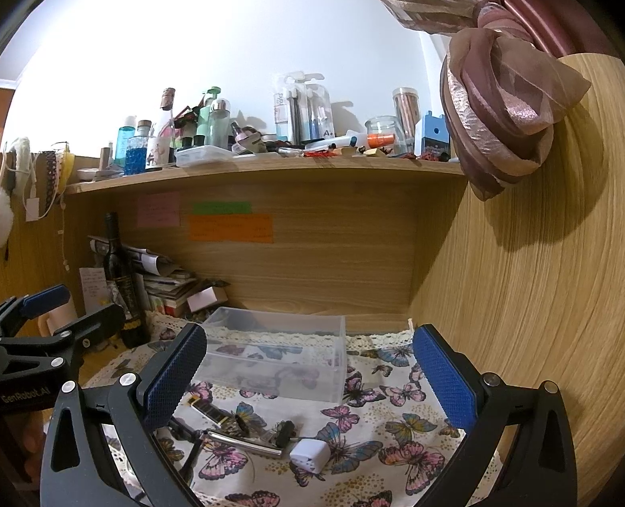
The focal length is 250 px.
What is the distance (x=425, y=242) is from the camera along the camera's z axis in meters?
0.46

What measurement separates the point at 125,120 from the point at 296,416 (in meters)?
0.68

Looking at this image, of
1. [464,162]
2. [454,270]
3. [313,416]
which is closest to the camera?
[464,162]

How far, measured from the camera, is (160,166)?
0.34 metres

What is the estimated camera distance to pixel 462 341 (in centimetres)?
28.7

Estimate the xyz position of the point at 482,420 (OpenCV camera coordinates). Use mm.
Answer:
(48, 46, 45)

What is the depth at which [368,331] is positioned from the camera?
1.842ft

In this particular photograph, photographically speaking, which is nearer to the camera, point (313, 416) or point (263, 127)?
point (313, 416)

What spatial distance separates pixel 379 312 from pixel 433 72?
598 millimetres

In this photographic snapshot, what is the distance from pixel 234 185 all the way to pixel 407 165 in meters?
0.38

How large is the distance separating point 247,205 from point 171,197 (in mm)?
208

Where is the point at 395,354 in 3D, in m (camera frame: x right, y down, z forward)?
(0.164, 0.198, 0.435)

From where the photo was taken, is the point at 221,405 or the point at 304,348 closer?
the point at 221,405

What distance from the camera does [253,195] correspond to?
51.9cm

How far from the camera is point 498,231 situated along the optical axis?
226 mm

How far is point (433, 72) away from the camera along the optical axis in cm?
41.4

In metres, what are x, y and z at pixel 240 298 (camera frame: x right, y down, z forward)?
(-0.172, 0.108, 0.570)

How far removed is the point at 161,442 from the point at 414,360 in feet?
1.46

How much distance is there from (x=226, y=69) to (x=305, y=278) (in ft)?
1.88

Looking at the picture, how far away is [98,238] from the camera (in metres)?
0.42

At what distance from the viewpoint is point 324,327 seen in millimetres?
475

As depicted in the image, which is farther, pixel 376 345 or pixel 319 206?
pixel 319 206

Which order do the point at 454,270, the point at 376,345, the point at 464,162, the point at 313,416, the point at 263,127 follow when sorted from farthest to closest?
the point at 263,127
the point at 376,345
the point at 454,270
the point at 313,416
the point at 464,162
